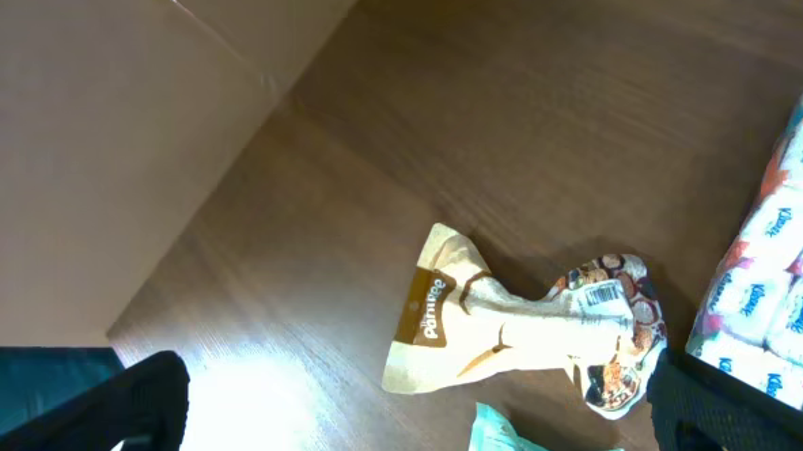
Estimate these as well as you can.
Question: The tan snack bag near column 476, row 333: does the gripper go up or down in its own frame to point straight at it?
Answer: down

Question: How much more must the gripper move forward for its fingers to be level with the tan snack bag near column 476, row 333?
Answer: roughly 21.2 cm

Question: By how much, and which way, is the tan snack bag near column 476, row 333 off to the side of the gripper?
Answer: 3.4 cm right

